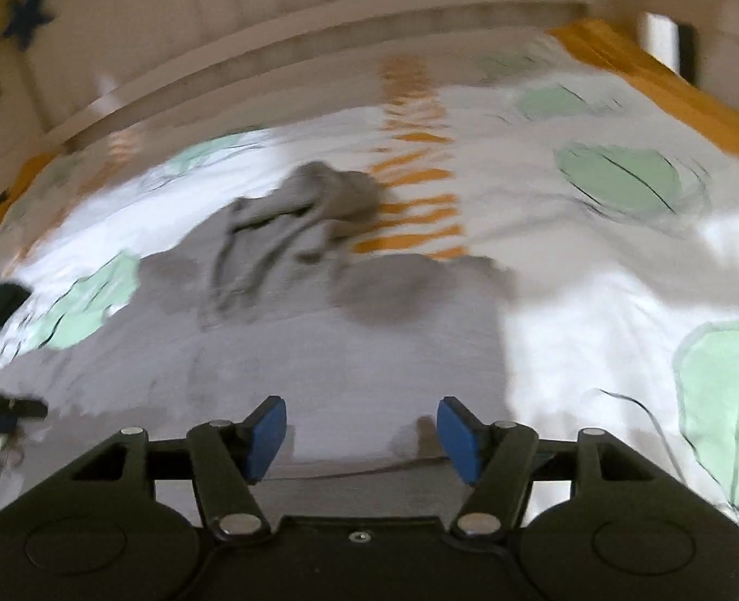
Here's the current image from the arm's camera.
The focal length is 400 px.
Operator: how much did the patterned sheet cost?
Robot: i can't tell what the sheet cost from a photo.
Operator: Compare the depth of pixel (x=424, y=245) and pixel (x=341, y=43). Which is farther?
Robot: pixel (x=341, y=43)
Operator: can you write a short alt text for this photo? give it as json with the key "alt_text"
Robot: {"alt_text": "a grey garment laid out on a white sheet with green leaf-like shapes and orange stripes, seen from above a black gripper with blue tips"}
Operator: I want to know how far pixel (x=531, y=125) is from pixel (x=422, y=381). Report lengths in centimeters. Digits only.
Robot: 37.6
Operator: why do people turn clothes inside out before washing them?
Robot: it helps keep the colours from fading and protects the outer side from rubbing.
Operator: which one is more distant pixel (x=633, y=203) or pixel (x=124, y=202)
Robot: pixel (x=124, y=202)
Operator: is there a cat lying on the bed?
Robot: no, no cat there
